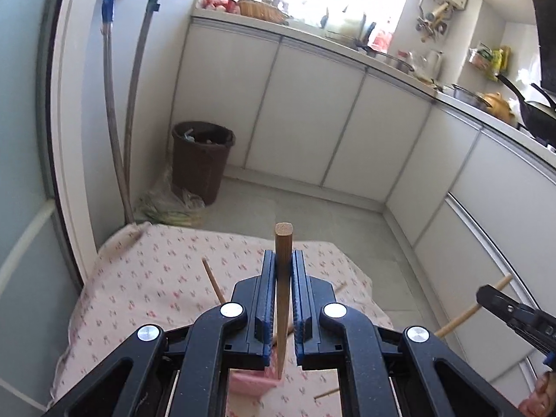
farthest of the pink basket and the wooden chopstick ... pink basket
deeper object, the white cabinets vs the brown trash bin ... white cabinets
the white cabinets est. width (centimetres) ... 39.6
